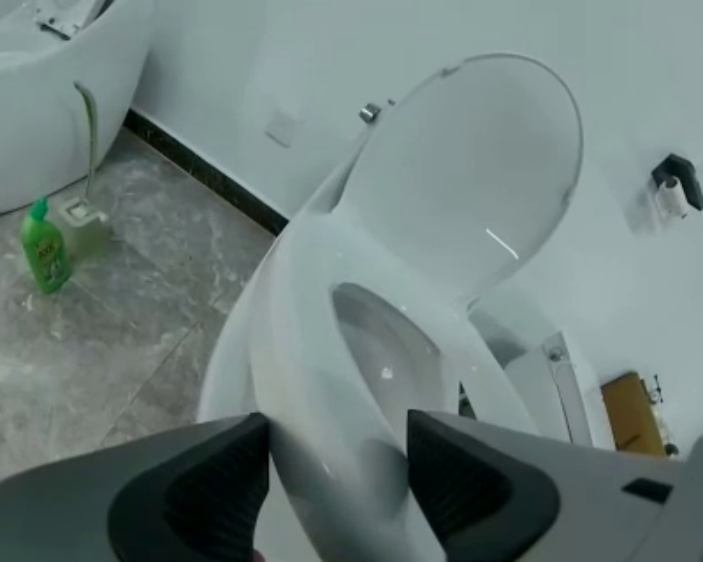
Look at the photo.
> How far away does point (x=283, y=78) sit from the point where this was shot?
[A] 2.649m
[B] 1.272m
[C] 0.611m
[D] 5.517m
[C] 0.611m
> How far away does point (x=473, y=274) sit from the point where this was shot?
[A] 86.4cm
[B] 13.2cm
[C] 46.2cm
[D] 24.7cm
[C] 46.2cm
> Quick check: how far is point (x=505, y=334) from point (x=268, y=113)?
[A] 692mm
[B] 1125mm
[B] 1125mm
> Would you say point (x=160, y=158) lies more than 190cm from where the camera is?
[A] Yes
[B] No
[B] No
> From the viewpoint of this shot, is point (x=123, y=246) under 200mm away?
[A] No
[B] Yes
[A] No
